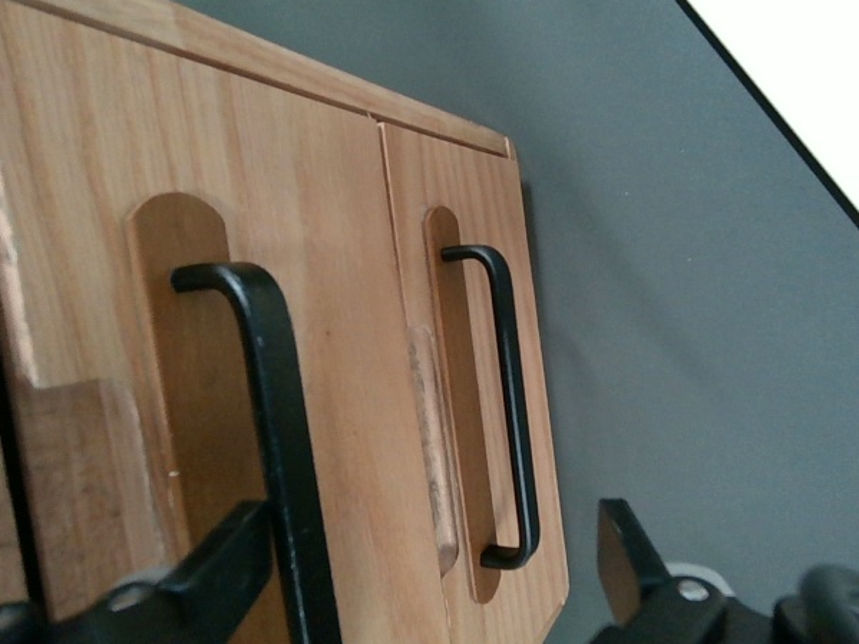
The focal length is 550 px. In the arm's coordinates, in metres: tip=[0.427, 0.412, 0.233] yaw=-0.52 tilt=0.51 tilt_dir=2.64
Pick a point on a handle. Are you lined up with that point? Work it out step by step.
Handle: at (286, 448)
Going straight down, the gripper lands at: (635, 348)
Error right in the image ≈ -0.025 m
Error up in the image ≈ 0.023 m (as if seen from straight overhead; perspective puts the point's pixel below the landing spot)
Image right, in the arm's axes = (cos(yaw), sin(yaw)) = (cos(-0.52), sin(-0.52)) = (0.868, -0.497)
Image up, in the arm's axes = (-sin(yaw), cos(yaw)) = (0.497, 0.868)
Move = error right × image right + error up × image up = -0.025 × (0.868, -0.497) + 0.023 × (0.497, 0.868) = (-0.010, 0.032) m
Goal = tip + move = (0.427, 0.412) + (-0.010, 0.032) = (0.417, 0.444) m
Distance to move = √((-0.010)² + 0.032²) = 0.034 m
Lined up (within 0.02 m)? 0.034 ≥ 0.02, so no
